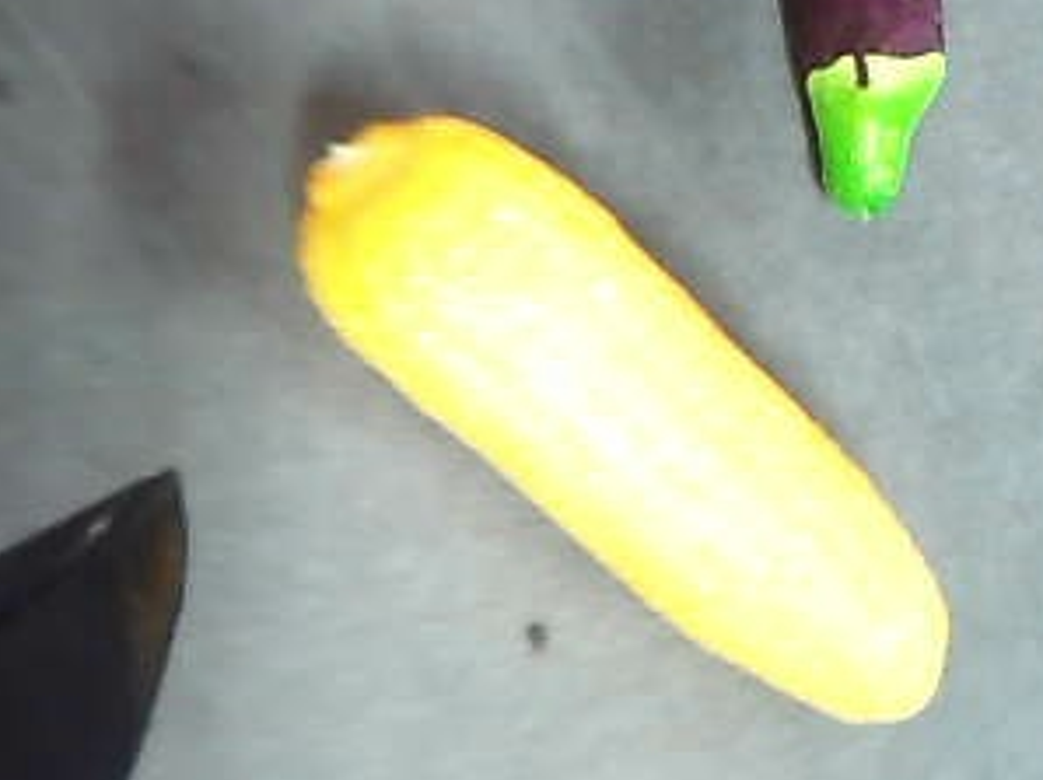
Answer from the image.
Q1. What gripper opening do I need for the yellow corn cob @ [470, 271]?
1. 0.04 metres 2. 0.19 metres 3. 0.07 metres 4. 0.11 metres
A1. 1. 0.04 metres

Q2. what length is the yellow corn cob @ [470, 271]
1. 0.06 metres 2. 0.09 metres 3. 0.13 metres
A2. 3. 0.13 metres

